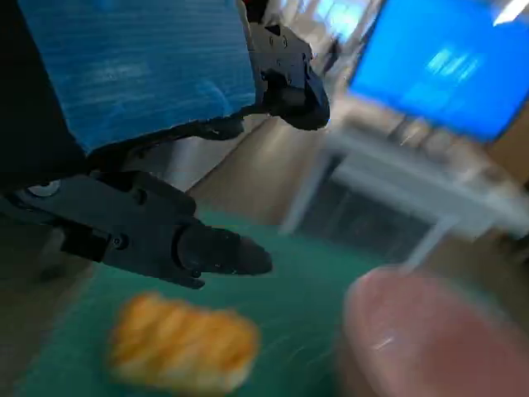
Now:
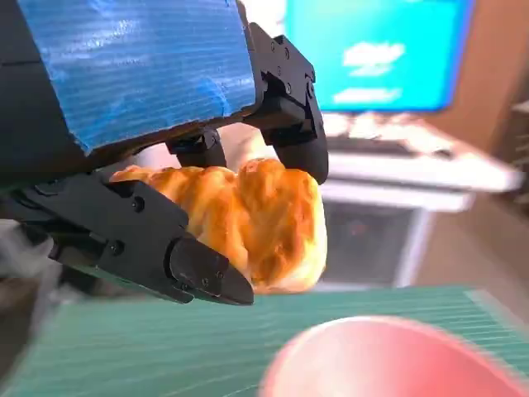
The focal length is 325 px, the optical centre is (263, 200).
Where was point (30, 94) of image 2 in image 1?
on the gripper
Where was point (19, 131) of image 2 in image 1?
on the gripper
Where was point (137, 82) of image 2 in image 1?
on the gripper
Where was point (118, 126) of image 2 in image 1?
on the gripper
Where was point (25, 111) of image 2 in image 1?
on the gripper
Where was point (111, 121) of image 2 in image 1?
on the gripper
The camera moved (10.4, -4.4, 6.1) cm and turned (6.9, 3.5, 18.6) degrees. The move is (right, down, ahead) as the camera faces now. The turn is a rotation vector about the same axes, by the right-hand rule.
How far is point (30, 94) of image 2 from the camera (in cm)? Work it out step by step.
Match in image 1: it moves with the camera, so can't triangulate
Depth ~ 4.8 cm
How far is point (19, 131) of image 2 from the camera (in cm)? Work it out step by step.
Match in image 1: it moves with the camera, so can't triangulate
Depth ~ 4.9 cm
